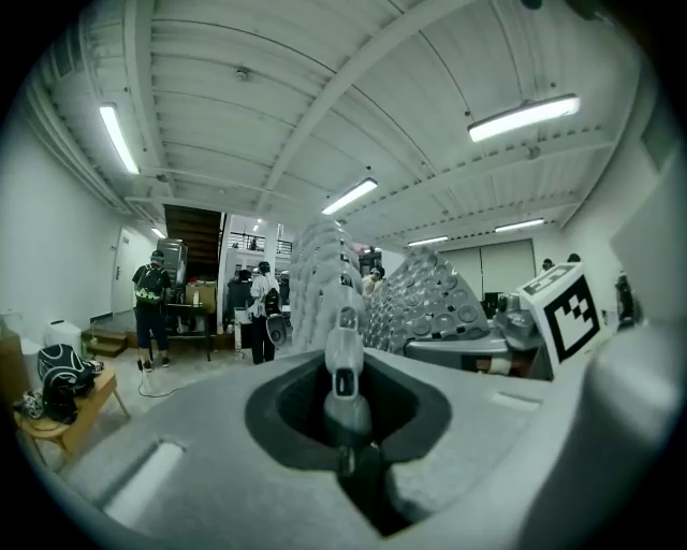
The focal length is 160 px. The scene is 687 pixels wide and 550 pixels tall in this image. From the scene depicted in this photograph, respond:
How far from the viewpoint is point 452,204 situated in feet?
9.309

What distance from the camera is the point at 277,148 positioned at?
1.696 m

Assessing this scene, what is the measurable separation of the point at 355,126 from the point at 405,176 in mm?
1178

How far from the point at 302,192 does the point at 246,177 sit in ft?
3.276

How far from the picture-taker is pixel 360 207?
3.348 m

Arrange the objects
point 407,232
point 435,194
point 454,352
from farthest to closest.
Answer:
point 407,232 → point 435,194 → point 454,352

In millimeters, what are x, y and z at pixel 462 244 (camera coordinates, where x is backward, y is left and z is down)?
(-4587, -3957, -865)

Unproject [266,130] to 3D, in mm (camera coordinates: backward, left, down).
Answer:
(-1394, 843, -1584)

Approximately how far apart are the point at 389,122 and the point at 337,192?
1.576m

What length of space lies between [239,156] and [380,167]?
196.9 centimetres

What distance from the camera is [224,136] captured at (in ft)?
4.407

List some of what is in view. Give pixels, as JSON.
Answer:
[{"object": "studded mat", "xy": [427, 300]}]

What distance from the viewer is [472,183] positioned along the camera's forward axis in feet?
6.830

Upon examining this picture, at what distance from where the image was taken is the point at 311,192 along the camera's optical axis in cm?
277.9

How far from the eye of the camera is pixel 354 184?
2522mm

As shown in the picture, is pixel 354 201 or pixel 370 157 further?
pixel 354 201

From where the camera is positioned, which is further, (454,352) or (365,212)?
(365,212)

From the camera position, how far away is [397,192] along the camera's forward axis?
8.840ft
